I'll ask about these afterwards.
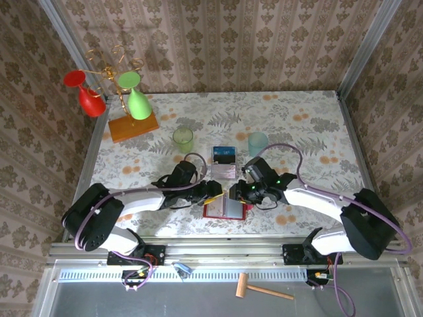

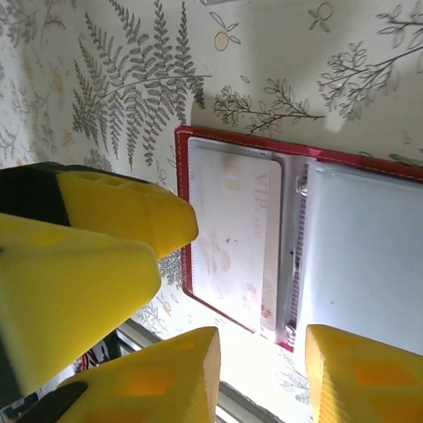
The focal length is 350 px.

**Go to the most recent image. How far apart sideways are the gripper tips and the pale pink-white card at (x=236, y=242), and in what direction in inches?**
0.5 left

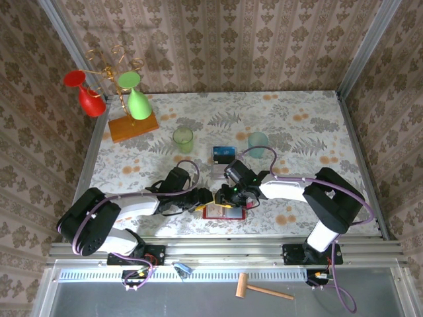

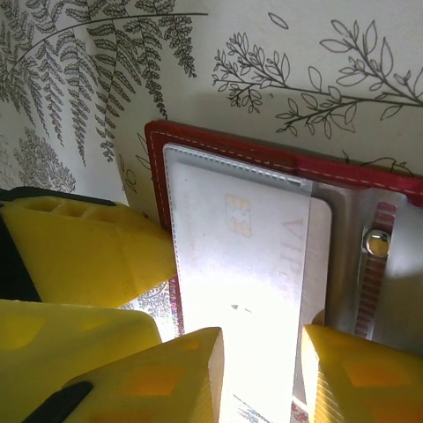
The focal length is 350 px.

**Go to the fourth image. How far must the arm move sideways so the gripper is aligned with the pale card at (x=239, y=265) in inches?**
0.3 left

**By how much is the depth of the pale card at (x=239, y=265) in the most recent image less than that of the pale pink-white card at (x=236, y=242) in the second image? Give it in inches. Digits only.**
2.7

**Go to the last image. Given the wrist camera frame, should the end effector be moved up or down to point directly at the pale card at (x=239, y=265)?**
up

